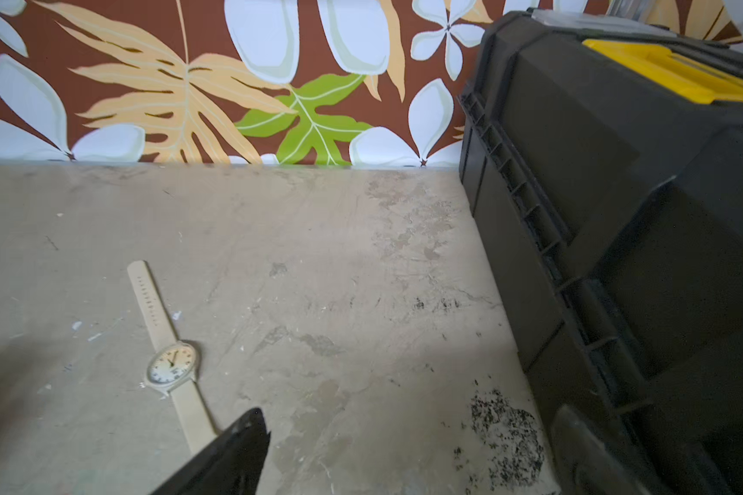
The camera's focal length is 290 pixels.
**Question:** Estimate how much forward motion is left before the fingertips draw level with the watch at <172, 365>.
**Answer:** Roughly 9.6 centimeters.

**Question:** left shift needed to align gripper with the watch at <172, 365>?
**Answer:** yes

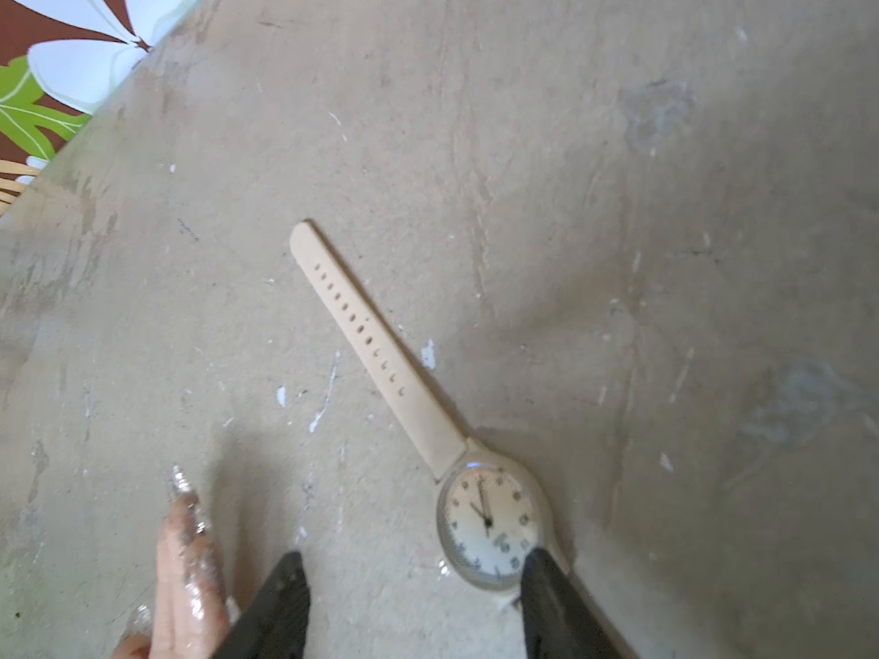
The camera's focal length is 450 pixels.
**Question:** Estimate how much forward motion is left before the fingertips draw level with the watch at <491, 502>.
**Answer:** Roughly 2.8 centimeters.

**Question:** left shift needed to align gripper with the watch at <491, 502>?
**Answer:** no

